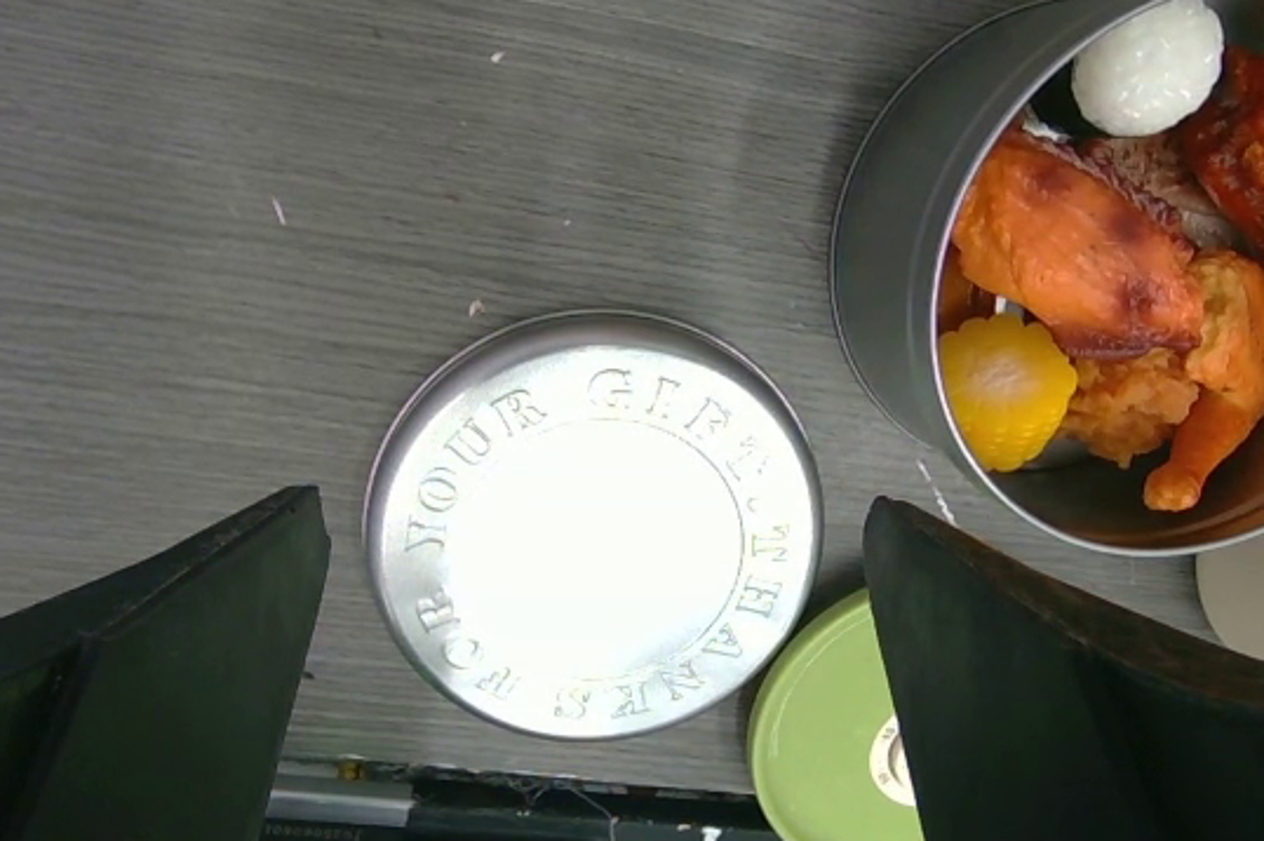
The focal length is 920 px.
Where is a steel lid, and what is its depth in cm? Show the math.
Location: (593, 496)
Opposite edges: (365, 525), (821, 525)
Size in the image = 821 − 365 = 456 px
Real size ≈ 13.1 cm
Distance from the camera = focal length × real size / size in the image = 920 × 13.1 / 456 = 26.4 cm
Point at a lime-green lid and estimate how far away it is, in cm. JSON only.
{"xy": [832, 788], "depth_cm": 29.9}
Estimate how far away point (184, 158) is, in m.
0.232
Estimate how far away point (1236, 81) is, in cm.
22.8
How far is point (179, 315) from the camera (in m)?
0.244
